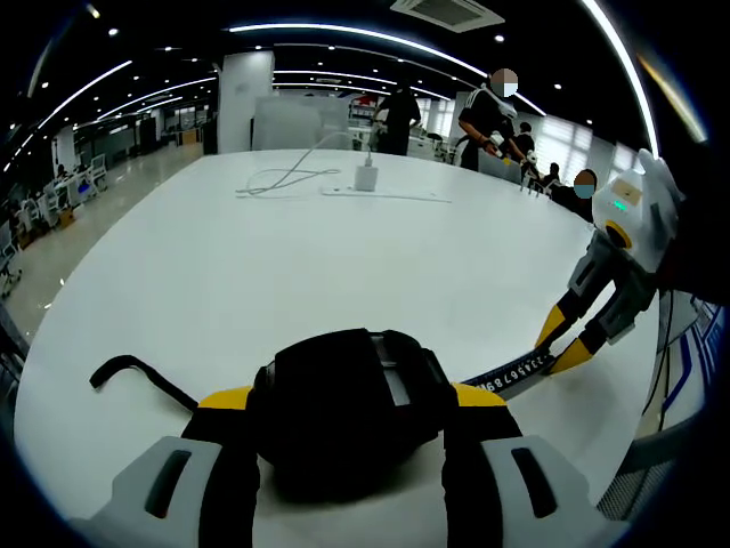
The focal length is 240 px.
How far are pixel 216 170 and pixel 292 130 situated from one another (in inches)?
20.50

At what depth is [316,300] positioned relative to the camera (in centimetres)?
21.8

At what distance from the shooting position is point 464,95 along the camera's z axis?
4590mm

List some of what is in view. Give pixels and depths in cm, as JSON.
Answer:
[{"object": "black tape measure case", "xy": [348, 417], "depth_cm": 6.6}]

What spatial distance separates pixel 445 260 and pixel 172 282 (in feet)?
1.091

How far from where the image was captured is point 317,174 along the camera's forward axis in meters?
0.573

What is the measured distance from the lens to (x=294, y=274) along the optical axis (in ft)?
0.799

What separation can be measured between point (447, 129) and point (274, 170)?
20.932ft

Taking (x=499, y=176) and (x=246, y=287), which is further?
(x=499, y=176)

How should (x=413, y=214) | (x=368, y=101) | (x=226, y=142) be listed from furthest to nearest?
(x=368, y=101)
(x=226, y=142)
(x=413, y=214)

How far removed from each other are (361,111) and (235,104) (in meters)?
2.852

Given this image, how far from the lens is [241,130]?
370.3 centimetres

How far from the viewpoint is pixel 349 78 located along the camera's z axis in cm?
462.7

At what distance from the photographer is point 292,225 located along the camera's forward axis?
0.330m

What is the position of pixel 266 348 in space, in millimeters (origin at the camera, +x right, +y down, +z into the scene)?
(-71, 54, 168)

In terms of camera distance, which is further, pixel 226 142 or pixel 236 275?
pixel 226 142

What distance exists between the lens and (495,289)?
0.269m

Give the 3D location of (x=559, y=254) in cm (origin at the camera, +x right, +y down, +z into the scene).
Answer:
(47.3, -5.7, 42.5)
